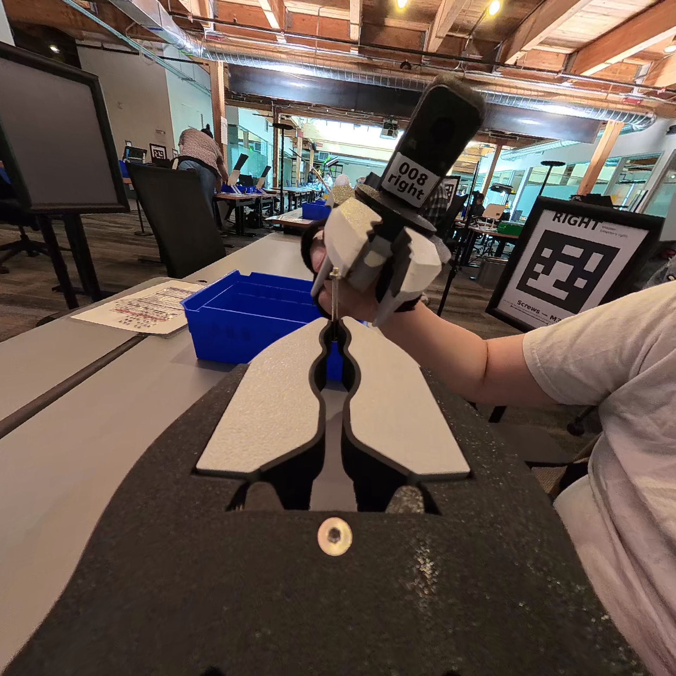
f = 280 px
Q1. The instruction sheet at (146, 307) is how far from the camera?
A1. 614 millimeters

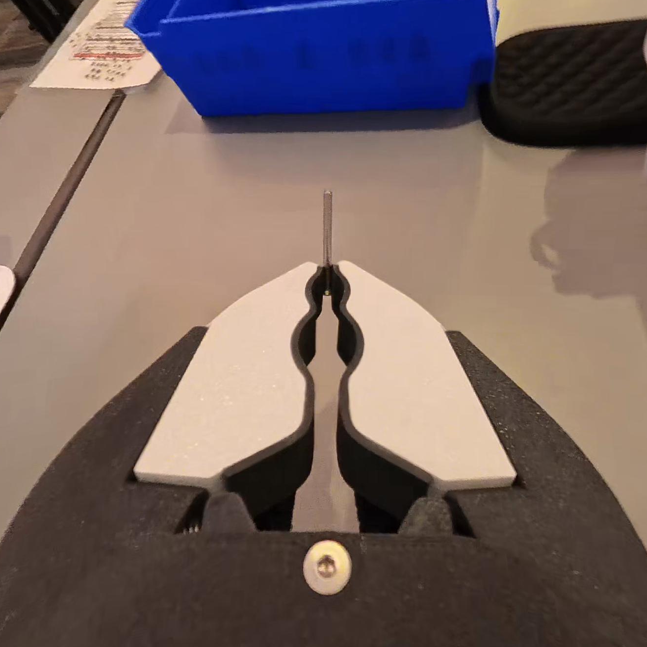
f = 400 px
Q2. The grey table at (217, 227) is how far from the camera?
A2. 338 millimeters

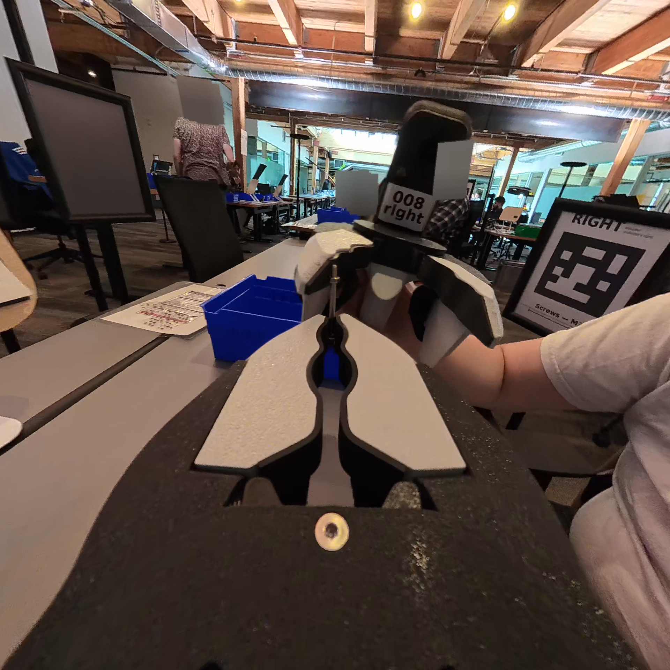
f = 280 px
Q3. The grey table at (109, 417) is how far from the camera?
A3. 350 millimeters

